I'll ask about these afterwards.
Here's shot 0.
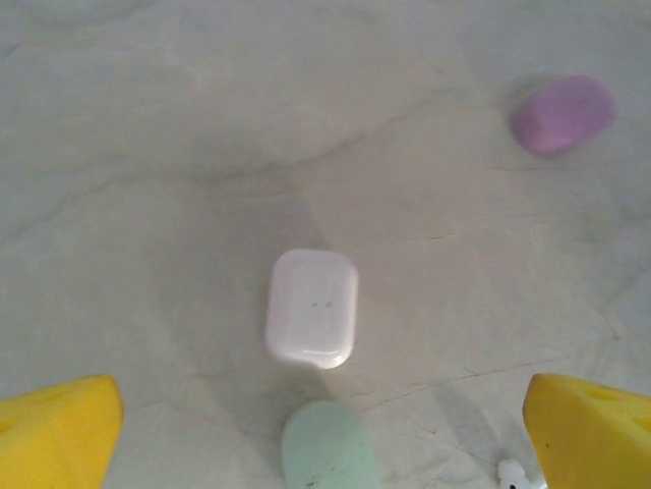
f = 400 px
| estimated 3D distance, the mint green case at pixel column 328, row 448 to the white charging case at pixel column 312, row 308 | 2.5 inches |
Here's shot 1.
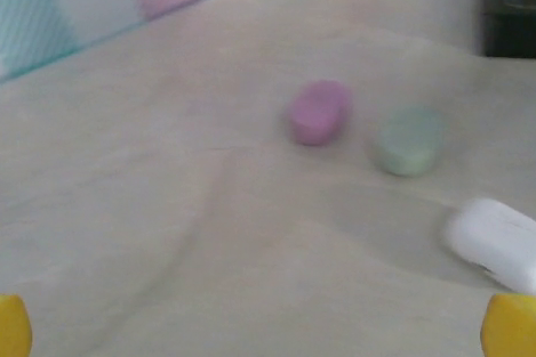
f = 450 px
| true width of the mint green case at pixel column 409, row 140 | 1.7 inches |
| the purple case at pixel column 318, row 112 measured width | 2.4 inches |
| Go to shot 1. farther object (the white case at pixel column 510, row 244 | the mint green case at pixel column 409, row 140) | The mint green case |
